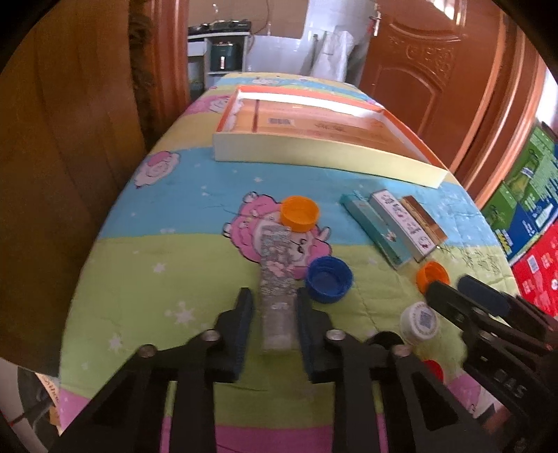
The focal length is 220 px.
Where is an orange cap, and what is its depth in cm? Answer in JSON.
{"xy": [299, 212], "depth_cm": 16.4}
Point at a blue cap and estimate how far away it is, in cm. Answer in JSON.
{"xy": [330, 278], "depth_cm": 13.6}
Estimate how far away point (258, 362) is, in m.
0.10
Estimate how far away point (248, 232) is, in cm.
15.8
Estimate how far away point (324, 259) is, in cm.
13.8
